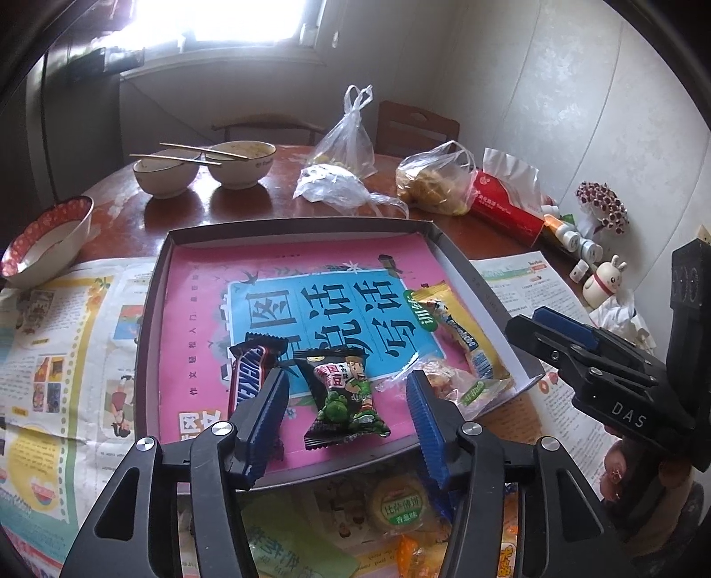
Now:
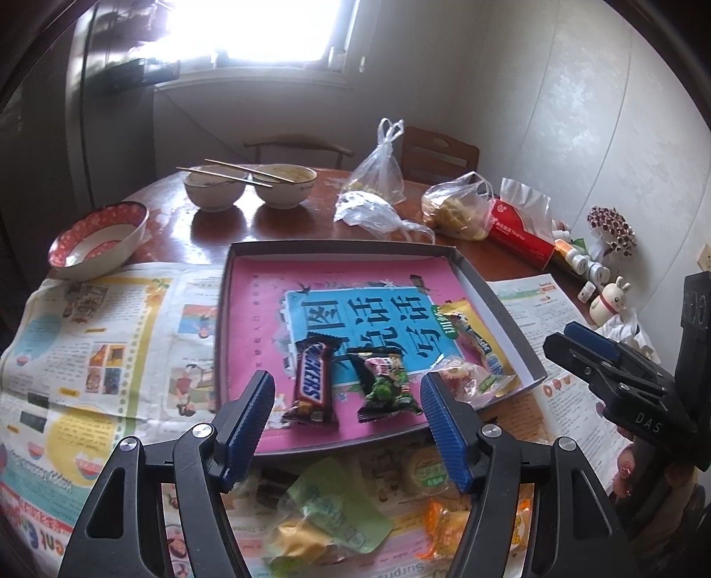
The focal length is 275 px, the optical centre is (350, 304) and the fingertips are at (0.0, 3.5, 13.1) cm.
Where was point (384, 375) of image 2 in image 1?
[337, 387]
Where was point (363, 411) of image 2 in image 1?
[311, 435]
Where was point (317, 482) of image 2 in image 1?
[259, 521]
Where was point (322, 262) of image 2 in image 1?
[275, 244]
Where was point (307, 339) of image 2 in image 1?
[245, 342]
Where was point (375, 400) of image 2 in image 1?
[326, 422]
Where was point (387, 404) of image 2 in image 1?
[341, 426]
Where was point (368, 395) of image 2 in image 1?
[318, 414]
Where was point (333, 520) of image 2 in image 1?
[281, 564]
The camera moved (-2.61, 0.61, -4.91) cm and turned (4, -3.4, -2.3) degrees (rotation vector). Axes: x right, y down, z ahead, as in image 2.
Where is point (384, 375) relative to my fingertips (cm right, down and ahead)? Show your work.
Same point in image 1: (337, 387)
Lens distortion: small
Without the rotation = (337, 387) rotated by (-4, 3.4, 2.3) degrees = (349, 408)
Shift in x = 349 − 384 = -35 px
Pixels from centre = 349 − 350 = -1 px
Depth = (focal length × move right − pixels from centre × move ahead) / shift = (275 × (-2.61) − (-1) × (-4.91)) / (-35) = (-717.75 − 4.91) / (-35) = -722.66 / (-35) = 20.6 cm
Right of the camera = (x − centre x) × depth / focal length = (384 − 350) × 20.6 / 275 = 2.5 cm
Down from the camera = (y − centre y) × depth / focal length = (375 − 304) × 20.6 / 275 = 5.3 cm
Offset = (right, down, depth) − fingertips = (2.5, 5.3, 20.6) − (0.0, 3.5, 13.1) = (2.5, 1.8, 7.5) cm
Between the fingers? no
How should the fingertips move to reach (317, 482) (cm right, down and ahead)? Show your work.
Same point in image 1: (259, 521)
Lens distortion: too large to triangulate
Depth by eye ≈ 15.1 cm
Right of the camera ≈ -2.1 cm
Down from the camera ≈ 11.6 cm
Offset = (right, down, depth) − fingertips = (-2.1, 11.6, 15.1) − (0.0, 3.5, 13.1) = (-2.1, 8.1, 2.0) cm
Between the fingers? no
